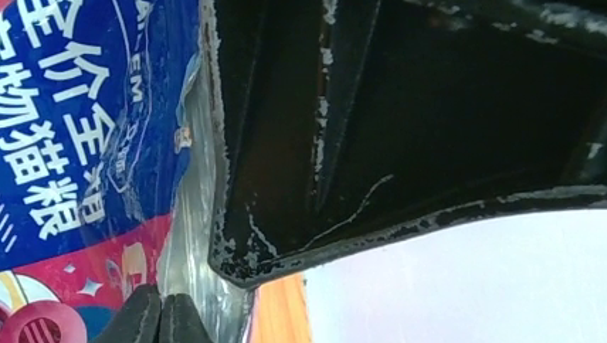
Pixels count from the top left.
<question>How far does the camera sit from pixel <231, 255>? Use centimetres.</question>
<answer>14 cm</answer>
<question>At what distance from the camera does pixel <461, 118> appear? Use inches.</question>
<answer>4 in</answer>
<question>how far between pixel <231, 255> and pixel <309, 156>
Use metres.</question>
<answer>0.03 m</answer>
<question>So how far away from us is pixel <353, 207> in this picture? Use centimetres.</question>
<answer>12 cm</answer>
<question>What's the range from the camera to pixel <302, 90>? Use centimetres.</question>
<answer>11 cm</answer>
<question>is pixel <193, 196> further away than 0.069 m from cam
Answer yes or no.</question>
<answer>yes</answer>
